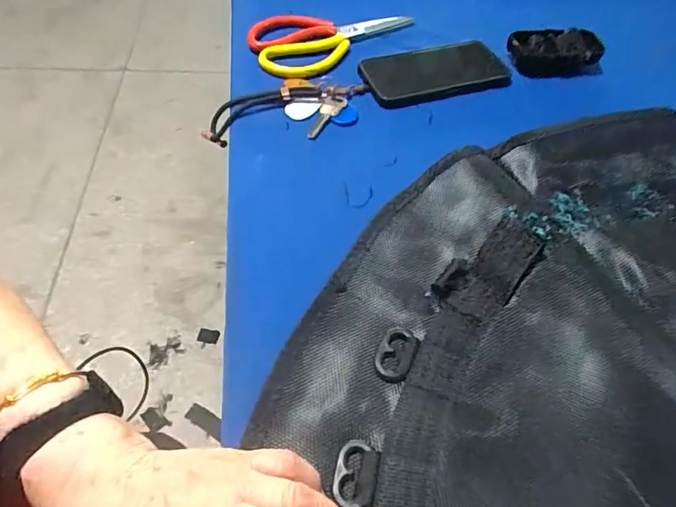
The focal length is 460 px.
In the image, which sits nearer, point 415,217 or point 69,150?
point 415,217

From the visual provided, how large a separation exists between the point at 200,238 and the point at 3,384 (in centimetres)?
103.3

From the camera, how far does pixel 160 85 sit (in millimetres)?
1641

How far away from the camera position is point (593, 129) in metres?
0.465

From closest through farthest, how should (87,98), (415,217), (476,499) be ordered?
(476,499) < (415,217) < (87,98)

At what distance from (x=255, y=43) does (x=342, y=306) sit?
13.85 inches

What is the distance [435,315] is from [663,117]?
1.105 ft

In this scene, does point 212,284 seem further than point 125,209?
No

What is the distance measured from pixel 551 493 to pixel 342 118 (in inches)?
14.52

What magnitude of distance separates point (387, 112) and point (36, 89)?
168.5 centimetres

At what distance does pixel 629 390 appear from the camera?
0.325 metres

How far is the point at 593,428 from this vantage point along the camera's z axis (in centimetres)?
30.9

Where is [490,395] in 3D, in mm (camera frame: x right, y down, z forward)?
(107, 100, 321)

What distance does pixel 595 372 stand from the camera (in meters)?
0.331

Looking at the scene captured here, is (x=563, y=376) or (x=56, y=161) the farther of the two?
(x=56, y=161)

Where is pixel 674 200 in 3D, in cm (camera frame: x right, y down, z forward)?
(31.8, -5.0, 43.3)

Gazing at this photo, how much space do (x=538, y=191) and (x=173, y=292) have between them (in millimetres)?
965

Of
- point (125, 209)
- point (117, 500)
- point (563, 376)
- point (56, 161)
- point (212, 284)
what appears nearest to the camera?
point (117, 500)

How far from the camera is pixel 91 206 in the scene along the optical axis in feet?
4.391

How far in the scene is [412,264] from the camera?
1.213 feet

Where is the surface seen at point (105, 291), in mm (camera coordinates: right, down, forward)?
(-592, 97, 1170)

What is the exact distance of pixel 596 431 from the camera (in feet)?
1.010

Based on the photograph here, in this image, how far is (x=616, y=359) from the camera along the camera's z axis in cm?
33.8
